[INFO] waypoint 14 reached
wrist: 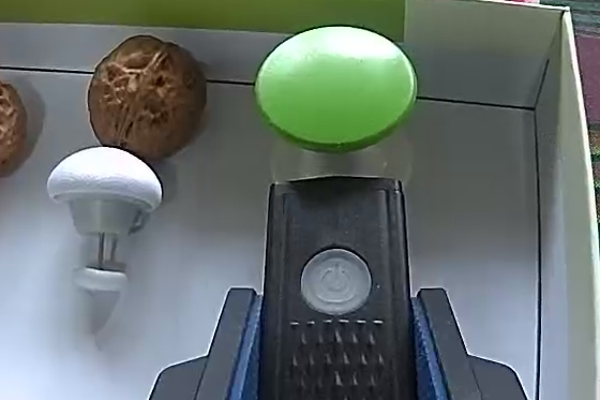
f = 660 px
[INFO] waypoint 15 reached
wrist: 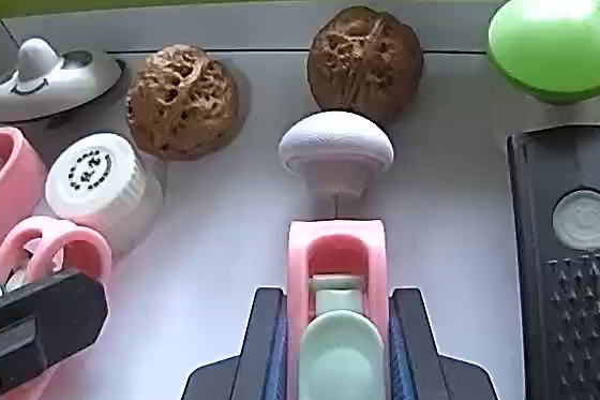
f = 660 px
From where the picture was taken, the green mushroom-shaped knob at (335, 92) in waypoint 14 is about 132mm away.
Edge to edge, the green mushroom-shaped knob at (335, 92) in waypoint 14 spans 34mm.
